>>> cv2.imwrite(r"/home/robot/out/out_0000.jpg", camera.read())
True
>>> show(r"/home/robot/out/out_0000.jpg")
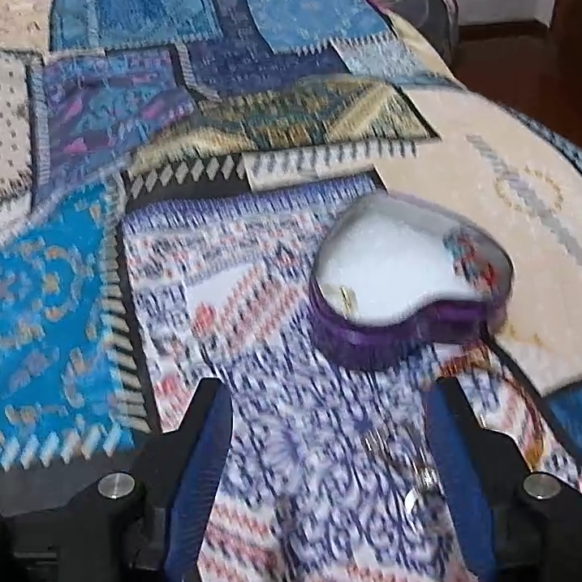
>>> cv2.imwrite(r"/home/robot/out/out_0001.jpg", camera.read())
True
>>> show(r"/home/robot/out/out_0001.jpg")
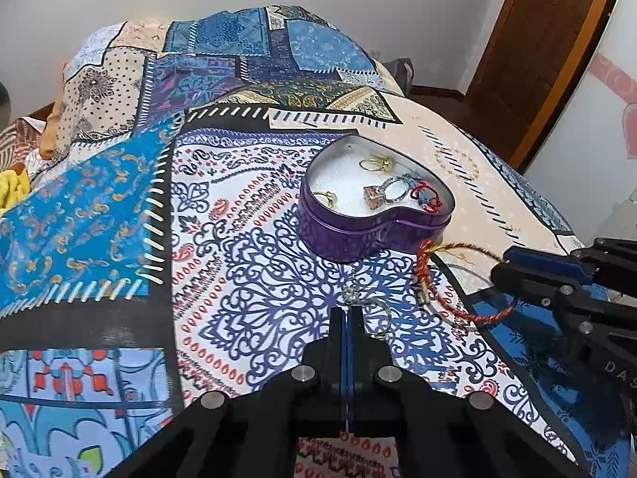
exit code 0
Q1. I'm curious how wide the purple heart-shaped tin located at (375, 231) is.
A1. Roughly 9.0 centimeters.

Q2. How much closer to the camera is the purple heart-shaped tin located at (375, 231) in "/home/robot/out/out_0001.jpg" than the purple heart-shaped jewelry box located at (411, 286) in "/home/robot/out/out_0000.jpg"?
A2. 7.6 centimeters.

